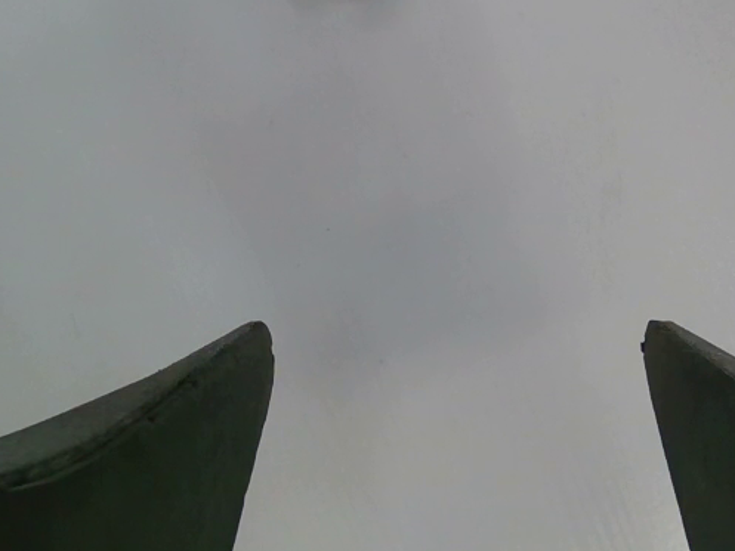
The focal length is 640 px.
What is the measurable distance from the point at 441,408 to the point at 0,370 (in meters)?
0.203

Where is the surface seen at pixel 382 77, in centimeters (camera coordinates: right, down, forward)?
(0.7, -8.3, 26.9)

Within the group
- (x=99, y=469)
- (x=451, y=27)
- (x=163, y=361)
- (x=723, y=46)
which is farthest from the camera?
(x=163, y=361)

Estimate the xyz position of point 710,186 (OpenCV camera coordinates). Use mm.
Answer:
(131, -34, 227)

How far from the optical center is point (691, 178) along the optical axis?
9.02 inches

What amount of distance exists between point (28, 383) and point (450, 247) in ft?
0.657

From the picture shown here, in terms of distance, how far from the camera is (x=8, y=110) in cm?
32.2

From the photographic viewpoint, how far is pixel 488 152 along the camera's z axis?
0.832 feet

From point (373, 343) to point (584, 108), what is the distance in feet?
0.418

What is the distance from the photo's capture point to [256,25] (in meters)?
0.287

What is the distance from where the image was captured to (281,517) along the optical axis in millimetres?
272

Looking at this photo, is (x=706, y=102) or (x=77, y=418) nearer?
(x=77, y=418)

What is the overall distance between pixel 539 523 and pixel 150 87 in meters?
0.250

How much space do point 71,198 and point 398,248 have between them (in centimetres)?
15.4

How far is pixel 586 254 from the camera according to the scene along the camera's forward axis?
24.0cm

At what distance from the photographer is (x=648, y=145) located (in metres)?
0.235

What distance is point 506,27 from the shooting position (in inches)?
9.99

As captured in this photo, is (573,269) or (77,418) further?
(573,269)

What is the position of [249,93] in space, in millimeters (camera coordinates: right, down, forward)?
(-50, -79, 286)

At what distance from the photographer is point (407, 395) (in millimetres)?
259

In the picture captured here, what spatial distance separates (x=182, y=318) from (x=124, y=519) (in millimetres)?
205

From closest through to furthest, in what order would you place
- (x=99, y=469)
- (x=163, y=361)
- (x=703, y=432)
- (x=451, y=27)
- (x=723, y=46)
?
(x=99, y=469)
(x=703, y=432)
(x=723, y=46)
(x=451, y=27)
(x=163, y=361)

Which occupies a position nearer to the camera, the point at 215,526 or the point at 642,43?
the point at 215,526
